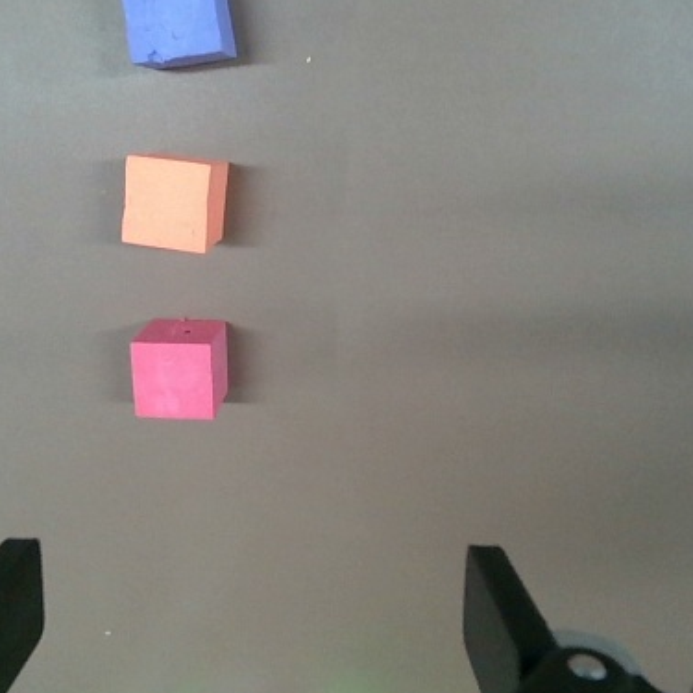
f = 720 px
**Test item: indicate whether the orange block is located left or right of the gripper.**
left

**What's the along-axis gap between the gripper tips and the orange block? Report lengths in cm. A rough figure will do.**
33

